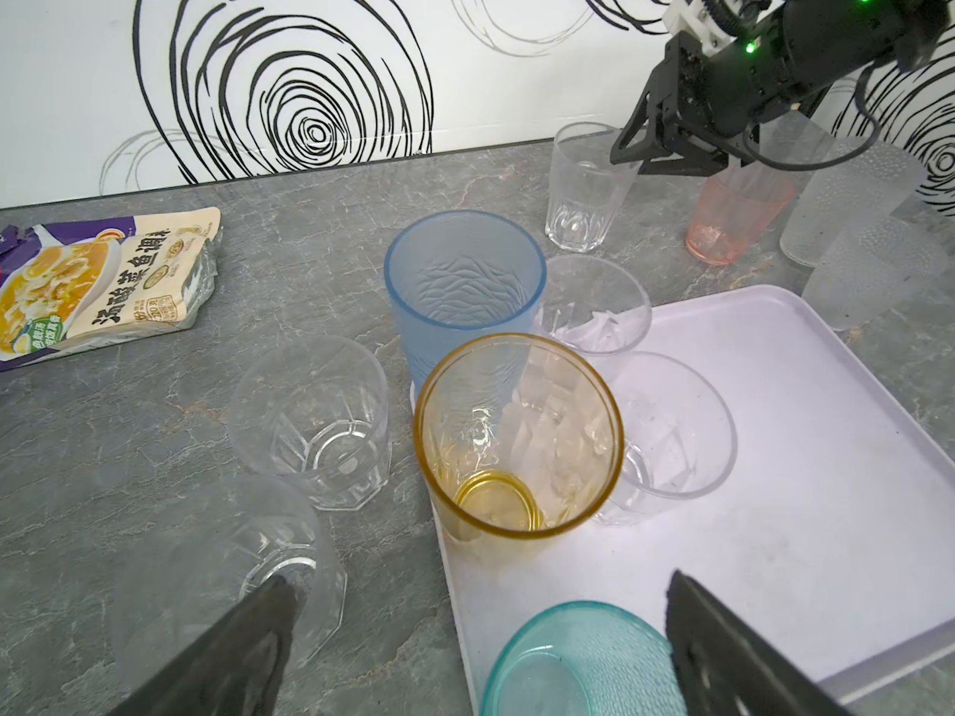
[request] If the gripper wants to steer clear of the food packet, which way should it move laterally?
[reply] right
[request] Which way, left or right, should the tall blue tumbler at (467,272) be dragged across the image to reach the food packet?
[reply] left
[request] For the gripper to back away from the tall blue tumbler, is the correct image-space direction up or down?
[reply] down
